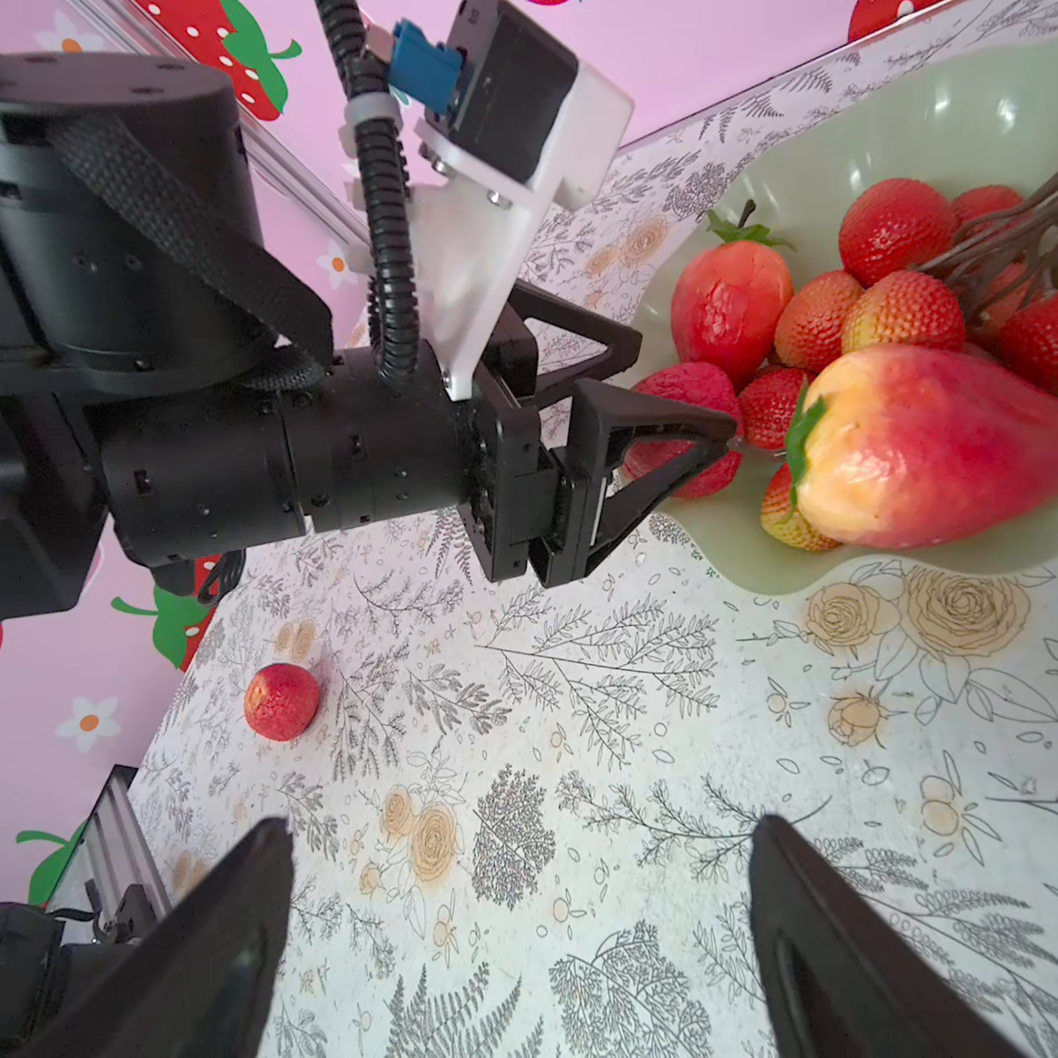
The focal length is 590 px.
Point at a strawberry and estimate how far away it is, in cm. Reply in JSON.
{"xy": [897, 226], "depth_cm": 22.3}
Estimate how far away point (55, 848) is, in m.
0.696
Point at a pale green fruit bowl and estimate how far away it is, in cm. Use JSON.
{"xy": [985, 119], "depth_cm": 24.7}
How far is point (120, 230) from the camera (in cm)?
11.1
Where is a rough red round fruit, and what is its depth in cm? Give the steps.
Location: (279, 703)
Opposite edges: (249, 685), (313, 717)
Apparent span = √((313 - 249)² + (717 - 685)²) = 72 px
Actual span ≈ 5.4 cm
Depth = focal length × actual span / apparent span = 590 × 5.4 / 72 = 44.2 cm
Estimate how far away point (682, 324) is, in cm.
27.5
